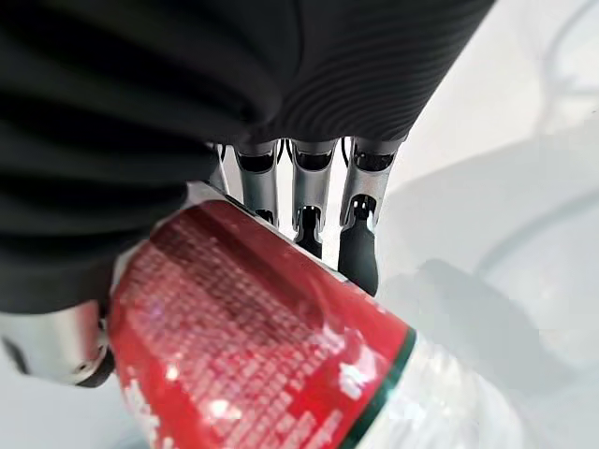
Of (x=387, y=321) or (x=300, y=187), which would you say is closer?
(x=387, y=321)

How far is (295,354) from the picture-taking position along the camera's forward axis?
62 mm

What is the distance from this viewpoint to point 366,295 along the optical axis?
76 millimetres

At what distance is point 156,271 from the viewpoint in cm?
7.1

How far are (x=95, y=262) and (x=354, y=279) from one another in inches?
3.55

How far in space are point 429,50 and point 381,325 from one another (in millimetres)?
58

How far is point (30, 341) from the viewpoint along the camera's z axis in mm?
64

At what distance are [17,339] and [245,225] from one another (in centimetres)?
5.9

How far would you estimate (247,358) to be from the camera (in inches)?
2.45

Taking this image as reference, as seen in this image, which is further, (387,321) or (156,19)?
(387,321)

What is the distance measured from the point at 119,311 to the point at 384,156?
9.6cm

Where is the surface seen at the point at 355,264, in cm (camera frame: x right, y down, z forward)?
(2.7, 1.2, 11.9)

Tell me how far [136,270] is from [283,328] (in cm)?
4.0

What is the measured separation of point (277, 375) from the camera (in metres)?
0.061

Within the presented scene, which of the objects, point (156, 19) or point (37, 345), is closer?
point (156, 19)

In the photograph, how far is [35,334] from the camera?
0.064 metres

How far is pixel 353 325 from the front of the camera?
6.6 centimetres

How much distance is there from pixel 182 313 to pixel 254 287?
0.018 metres

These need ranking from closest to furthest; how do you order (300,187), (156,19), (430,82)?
(156,19), (430,82), (300,187)

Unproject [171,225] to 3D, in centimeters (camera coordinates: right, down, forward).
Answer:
(-3.2, -0.3, 7.6)

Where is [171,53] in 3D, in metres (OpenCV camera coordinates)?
(-0.017, -0.025, 0.039)

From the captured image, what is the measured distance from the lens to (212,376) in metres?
0.061

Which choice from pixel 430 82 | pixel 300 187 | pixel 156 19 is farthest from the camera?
pixel 300 187
